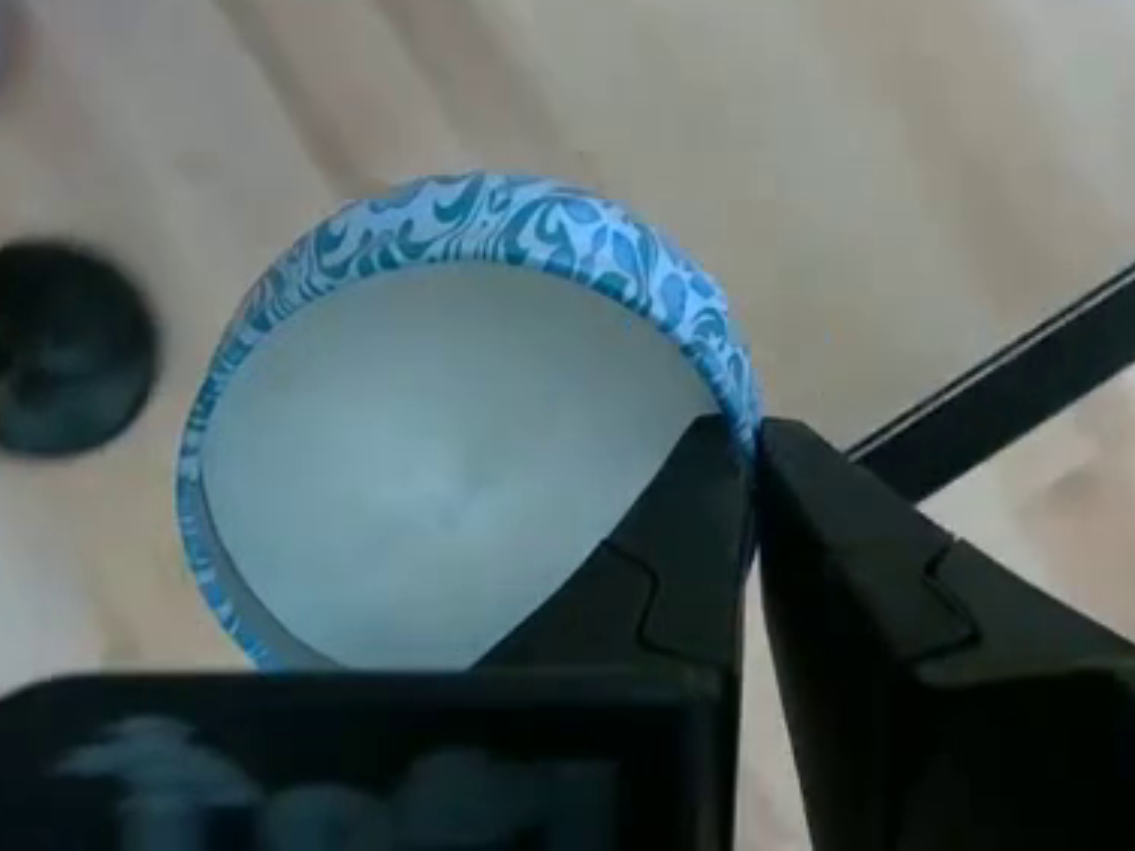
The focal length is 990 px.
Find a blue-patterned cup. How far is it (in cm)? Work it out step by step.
Position in the image: (481, 351)
Opposite edges: (203, 588), (666, 240)
Span in the image = √((666 - 203)² + (588 - 240)²) = 579 px
Actual span ≈ 6.9 cm
Distance = focal length × actual span / span in the image = 990 × 6.9 / 579 = 11.8 cm
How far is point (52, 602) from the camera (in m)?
0.309
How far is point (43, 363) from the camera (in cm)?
29.4
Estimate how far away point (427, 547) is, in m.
0.122
